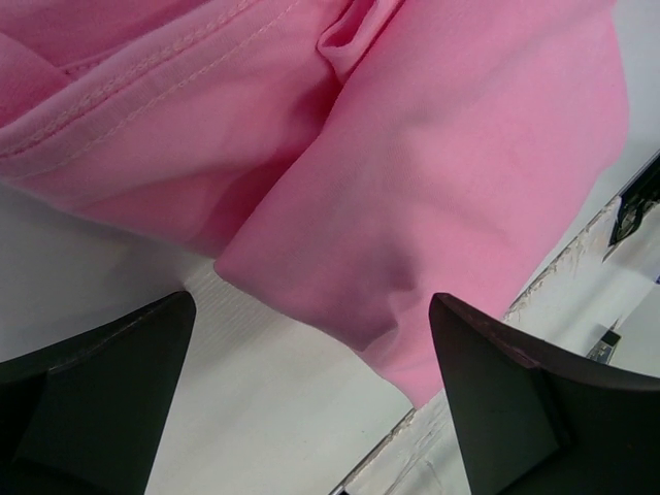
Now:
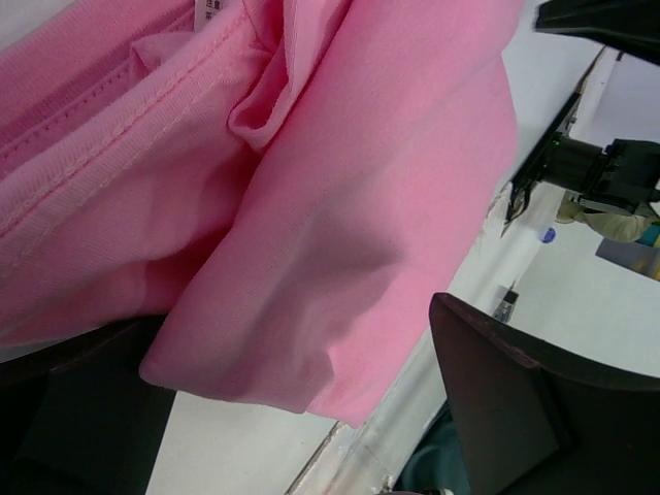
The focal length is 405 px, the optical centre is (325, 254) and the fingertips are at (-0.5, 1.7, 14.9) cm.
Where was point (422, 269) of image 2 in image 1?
[502, 237]
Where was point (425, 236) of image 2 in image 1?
[509, 200]
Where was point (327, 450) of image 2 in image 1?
[387, 449]
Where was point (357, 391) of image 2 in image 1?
[423, 358]
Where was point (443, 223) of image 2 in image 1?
[531, 193]
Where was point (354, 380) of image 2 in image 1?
[418, 342]
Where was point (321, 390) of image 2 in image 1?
[386, 336]
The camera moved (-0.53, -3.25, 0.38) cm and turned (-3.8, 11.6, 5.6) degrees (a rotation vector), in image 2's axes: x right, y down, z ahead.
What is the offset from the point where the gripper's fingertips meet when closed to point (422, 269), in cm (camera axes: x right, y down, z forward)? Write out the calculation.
Same point in image 1: (502, 237)
Lens distortion: small
Without the rotation = (502, 237) rotated by (3.8, -11.6, -5.6) degrees = (408, 199)
Disparity in y = 199 − 269 = -70 px
Pixels from centre = 199 − 254 = -55 px
Depth = (focal length × move down − pixels from centre × move ahead) ÷ disparity = (405 × (-3.25) − (-55) × 0.38) ÷ (-70) = (-1316.25 − (-20.9)) ÷ (-70) = -1295.35 ÷ (-70) = 18.5 cm
Right of the camera = (x − centre x) × depth ÷ focal length = (422 − 325) × 18.5 ÷ 405 = 4.4 cm
Down from the camera = (y − centre y) × depth ÷ focal length = (269 − 254) × 18.5 ÷ 405 = 0.7 cm
From the fingertips = (right, down, depth) − fingertips = (4.4, 0.7, 18.5) − (-0.5, 1.7, 14.9) = (4.9, -1.0, 3.6) cm
Between the fingers? no
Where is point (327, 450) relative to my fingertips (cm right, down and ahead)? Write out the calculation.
Same point in image 1: (387, 449)
Lens distortion: small
Without the rotation = (387, 449) rotated by (3.8, -11.6, -5.6) degrees = (321, 412)
Disparity in y = 412 − 450 = -38 px
Pixels from centre = 412 − 254 = 158 px
Depth = (focal length × move down − pixels from centre × move ahead) ÷ disparity = (405 × (-3.25) − 158 × 0.38) ÷ (-38) = (-1316.25 − 60.04) ÷ (-38) = -1376.29 ÷ (-38) = 36.2 cm
Right of the camera ≈ 0.2 cm
Down from the camera ≈ 17.8 cm
From the fingertips = (right, down, depth) − fingertips = (0.2, 17.8, 36.2) − (-0.5, 1.7, 14.9) = (0.7, 16.1, 21.3) cm
Between the fingers? no
